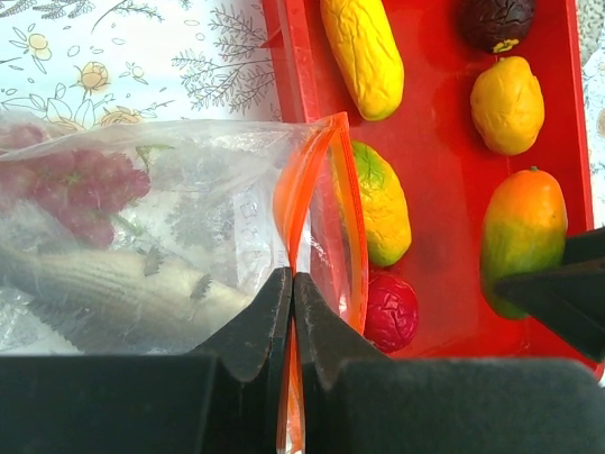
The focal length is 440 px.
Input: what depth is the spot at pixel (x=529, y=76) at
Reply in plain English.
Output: The depth is 0.403 m.
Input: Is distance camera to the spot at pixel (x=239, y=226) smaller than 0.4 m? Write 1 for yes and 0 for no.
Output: 1
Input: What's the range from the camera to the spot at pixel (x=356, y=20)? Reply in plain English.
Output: 0.336 m or so.
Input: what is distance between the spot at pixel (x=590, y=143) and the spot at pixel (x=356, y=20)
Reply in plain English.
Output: They're about 0.380 m apart.
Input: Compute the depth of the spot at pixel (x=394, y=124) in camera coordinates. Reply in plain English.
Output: 0.407 m.
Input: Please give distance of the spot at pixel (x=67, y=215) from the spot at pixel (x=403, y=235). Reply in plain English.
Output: Best guess: 0.242 m.
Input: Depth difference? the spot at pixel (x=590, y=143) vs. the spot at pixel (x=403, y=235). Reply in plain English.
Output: 0.189 m farther.
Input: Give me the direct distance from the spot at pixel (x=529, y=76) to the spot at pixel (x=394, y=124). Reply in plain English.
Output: I'd say 0.130 m.
